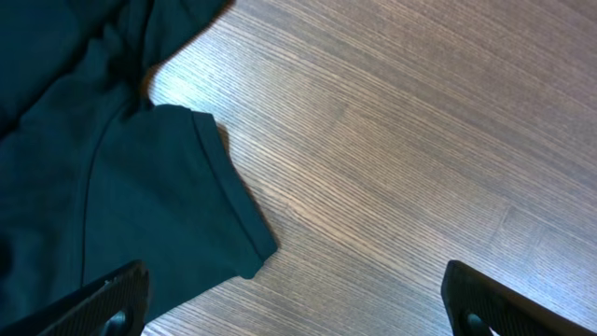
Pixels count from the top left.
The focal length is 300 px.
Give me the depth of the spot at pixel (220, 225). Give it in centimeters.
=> approx. 22.0 cm
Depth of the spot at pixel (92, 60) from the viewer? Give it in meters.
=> approx. 0.202 m
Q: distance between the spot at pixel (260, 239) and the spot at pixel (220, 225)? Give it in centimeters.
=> approx. 3.1 cm
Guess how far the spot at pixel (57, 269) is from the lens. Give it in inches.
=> approx. 8.5 in
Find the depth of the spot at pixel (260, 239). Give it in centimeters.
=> approx. 22.5 cm
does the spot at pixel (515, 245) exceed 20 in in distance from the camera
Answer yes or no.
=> no
